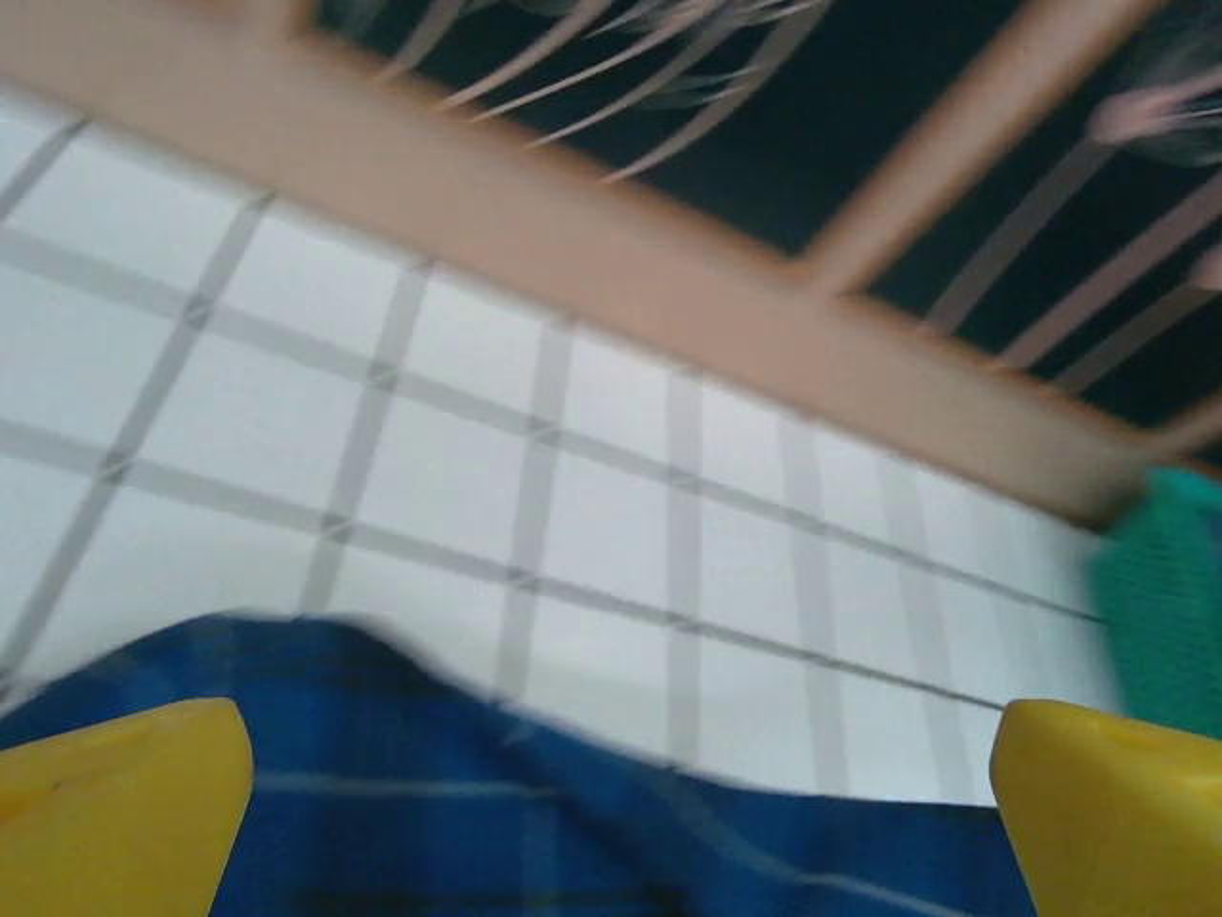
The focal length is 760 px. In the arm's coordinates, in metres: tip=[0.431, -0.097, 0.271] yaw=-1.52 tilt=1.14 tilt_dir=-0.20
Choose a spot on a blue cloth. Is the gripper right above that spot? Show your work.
Blue cloth: at (409, 797)
Going straight down, the gripper lands at: (299, 901)
Error right in the picture ≈ 0.034 m
Error up in the picture ≈ 0.038 m
Picture right, in the arm's axes = (cos(yaw), sin(yaw)) = (cos(-1.52), sin(-1.52)) = (0.051, -0.999)
Picture up, in the arm's axes = (-sin(yaw), cos(yaw)) = (0.999, 0.051)
Move = error right · picture right + error up · picture up = 0.034 · (0.051, -0.999) + 0.038 · (0.999, 0.051) = (0.040, -0.032) m
Target = tip + move = (0.431, -0.097) + (0.040, -0.032) = (0.471, -0.129) m
Distance to move = √(0.040² + (-0.032)²) = 0.051 m
Lined up (within 0.02 m)? 0.051 ≥ 0.02, so no
